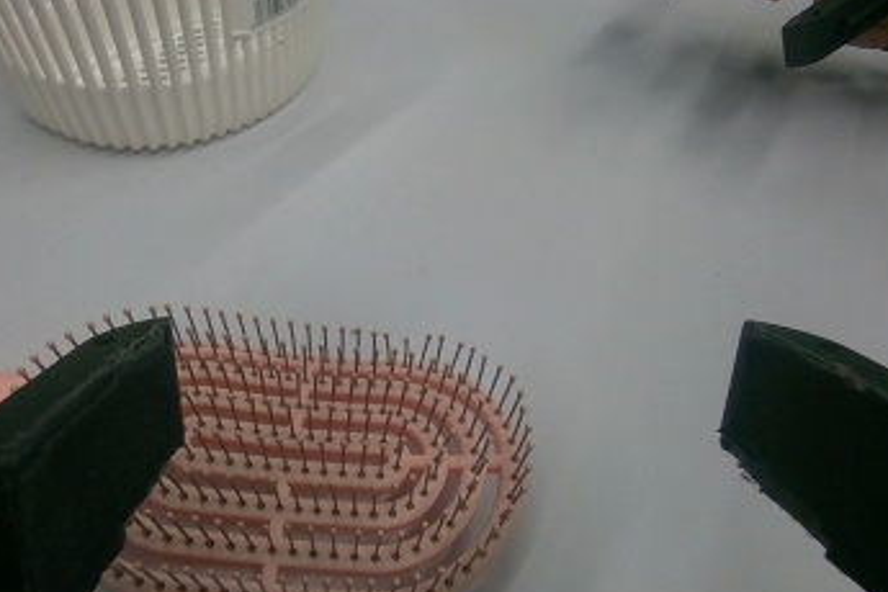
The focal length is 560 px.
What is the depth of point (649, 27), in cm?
37.7
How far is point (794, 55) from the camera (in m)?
0.25
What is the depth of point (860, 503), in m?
0.07
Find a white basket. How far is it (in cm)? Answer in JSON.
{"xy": [142, 70], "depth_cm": 20.8}
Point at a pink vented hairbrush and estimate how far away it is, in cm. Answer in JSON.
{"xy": [338, 490], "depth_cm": 14.4}
